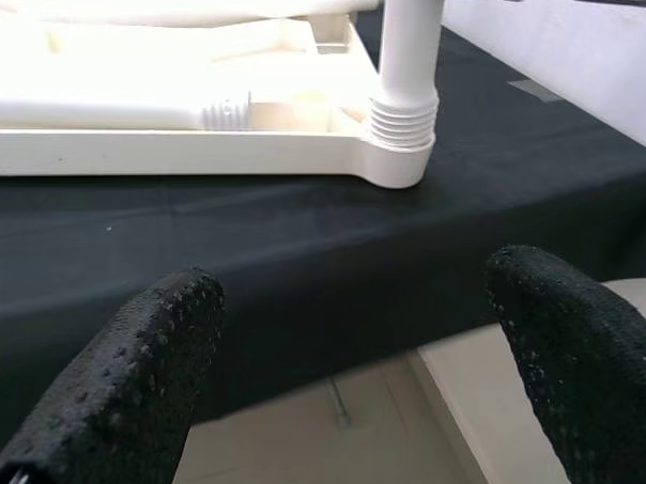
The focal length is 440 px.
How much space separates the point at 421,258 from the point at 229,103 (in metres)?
0.17

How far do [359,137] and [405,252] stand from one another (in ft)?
0.28

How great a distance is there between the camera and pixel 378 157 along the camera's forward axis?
29.9 cm

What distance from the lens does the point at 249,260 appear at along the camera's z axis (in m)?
0.26

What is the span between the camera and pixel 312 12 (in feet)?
1.59

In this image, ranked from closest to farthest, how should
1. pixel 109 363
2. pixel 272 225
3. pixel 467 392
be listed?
pixel 109 363, pixel 272 225, pixel 467 392

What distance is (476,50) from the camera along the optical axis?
53.8 cm

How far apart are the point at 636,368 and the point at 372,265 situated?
0.23 m

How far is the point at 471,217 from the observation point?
0.31 meters

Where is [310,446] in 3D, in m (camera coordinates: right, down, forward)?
(-0.023, 0.396, 0.842)

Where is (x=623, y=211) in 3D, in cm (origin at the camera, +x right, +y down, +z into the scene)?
(25.9, -2.7, 37.2)

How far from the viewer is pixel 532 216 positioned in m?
0.33

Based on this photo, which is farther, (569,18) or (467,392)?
(467,392)

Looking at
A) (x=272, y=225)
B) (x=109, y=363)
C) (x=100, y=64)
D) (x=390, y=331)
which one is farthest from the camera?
(x=100, y=64)

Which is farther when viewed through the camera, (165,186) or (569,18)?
(569,18)

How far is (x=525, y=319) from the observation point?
3.35 inches

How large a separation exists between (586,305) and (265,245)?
8.41 inches

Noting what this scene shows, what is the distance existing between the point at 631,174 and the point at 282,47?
0.36 meters

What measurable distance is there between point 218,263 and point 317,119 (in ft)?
0.47

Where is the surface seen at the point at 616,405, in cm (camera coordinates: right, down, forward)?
(4.3, 2.4, 6.3)

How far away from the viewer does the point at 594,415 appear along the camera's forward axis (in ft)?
0.22

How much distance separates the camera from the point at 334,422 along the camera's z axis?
34.37 inches

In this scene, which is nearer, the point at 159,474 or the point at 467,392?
the point at 159,474
